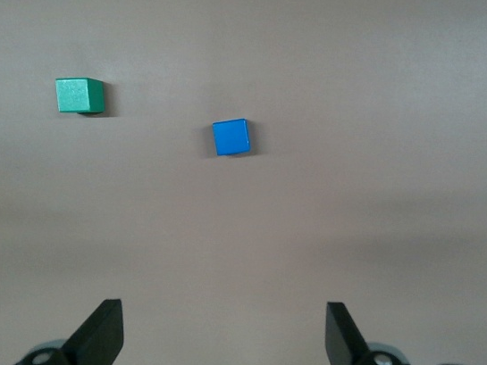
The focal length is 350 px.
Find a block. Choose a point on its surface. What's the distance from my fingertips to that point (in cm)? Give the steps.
Where the fingertips would meet: pixel (227, 309), depth ≈ 16.4 cm
Block: pixel (80, 95), depth ≈ 51.2 cm
Forward = object depth - fingertip depth = 51.2 - 16.4 = 34.8 cm
Right of the fingertips ≈ -24.2 cm
Down from the fingertips ≈ -19.2 cm
Distance = sqrt(forward^2 + right^2 + down^2) = sqrt(34.8^2 + (-24.2)^2 + (-19.2)^2) = 46.5 cm
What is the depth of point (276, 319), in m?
0.61
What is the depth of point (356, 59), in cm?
53.8
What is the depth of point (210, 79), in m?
0.55
